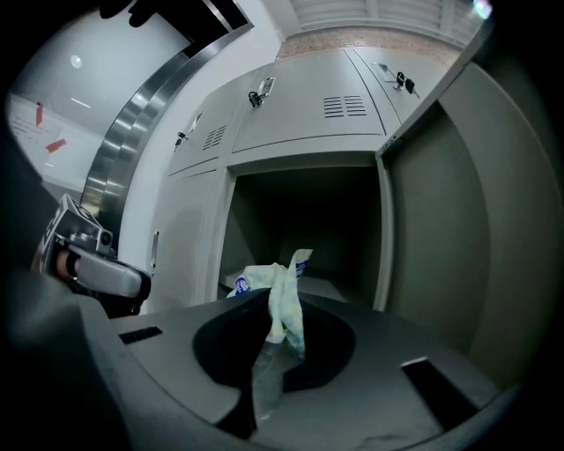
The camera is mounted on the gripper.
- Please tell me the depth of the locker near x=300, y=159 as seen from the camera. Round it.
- It's 19cm away.
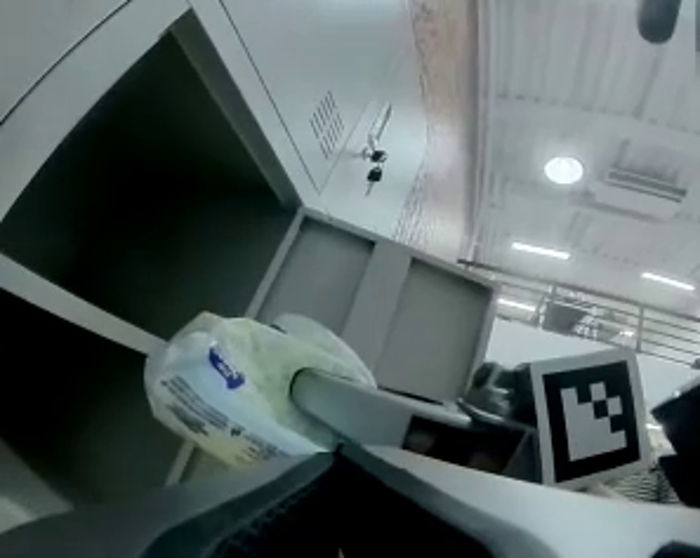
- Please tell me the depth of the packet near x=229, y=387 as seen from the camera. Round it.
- It's 17cm away.
